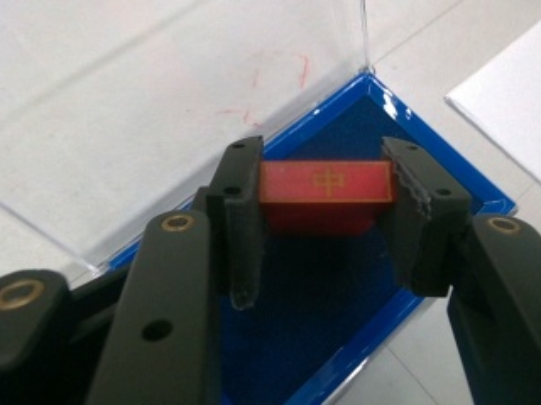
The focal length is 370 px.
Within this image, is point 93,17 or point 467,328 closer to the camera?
point 467,328

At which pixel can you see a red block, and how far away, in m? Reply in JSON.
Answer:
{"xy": [325, 193], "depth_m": 0.097}

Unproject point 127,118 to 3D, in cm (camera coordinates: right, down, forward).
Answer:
(-6.4, -3.8, 17.1)

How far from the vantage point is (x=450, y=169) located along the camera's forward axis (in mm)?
141

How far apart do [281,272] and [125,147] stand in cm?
9.0

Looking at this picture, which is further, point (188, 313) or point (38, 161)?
point (38, 161)

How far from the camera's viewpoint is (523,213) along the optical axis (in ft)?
0.489

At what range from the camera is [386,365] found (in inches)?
5.18

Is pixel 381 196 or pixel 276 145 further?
pixel 276 145

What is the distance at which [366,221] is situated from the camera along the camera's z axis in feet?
0.363

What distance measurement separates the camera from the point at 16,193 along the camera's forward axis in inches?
6.31

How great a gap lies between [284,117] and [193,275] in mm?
119

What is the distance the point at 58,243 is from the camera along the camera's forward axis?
15.2 centimetres

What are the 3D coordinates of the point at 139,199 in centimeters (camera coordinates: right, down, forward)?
(-5.4, -0.1, 15.7)

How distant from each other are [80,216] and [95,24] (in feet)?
0.336

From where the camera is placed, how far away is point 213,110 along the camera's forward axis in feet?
0.561

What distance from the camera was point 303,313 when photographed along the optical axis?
12.6 centimetres
